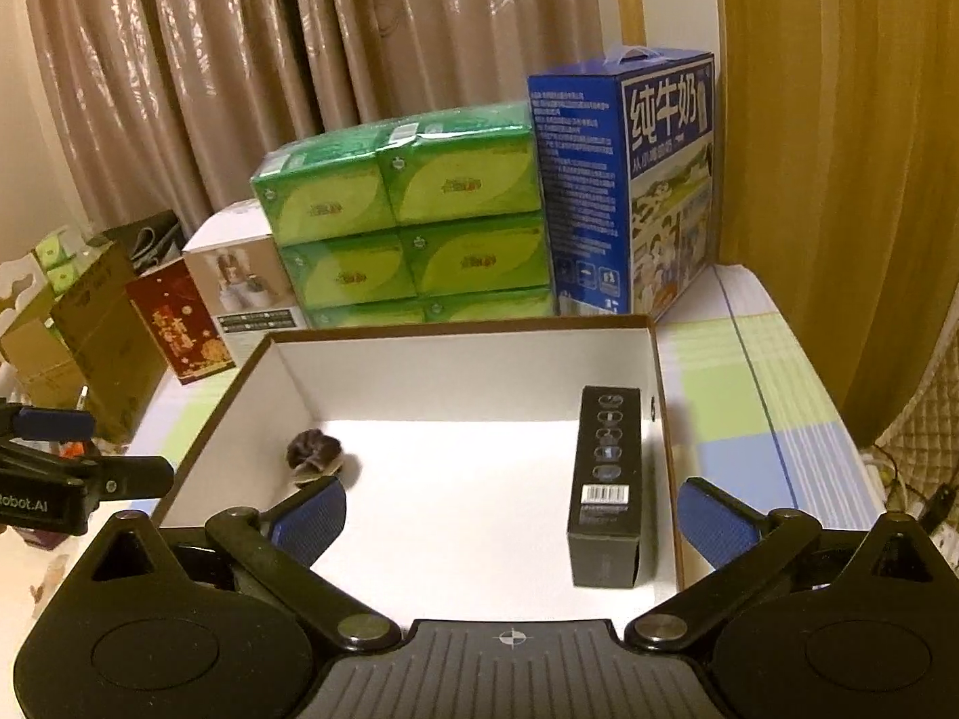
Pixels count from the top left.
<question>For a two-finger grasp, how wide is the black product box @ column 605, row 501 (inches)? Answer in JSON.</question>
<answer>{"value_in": 1.7}</answer>
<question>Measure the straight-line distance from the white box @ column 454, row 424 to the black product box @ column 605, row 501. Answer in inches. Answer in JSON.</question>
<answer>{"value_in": 8.2}</answer>
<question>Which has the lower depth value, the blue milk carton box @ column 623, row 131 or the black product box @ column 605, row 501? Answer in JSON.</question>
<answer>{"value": "black product box"}</answer>
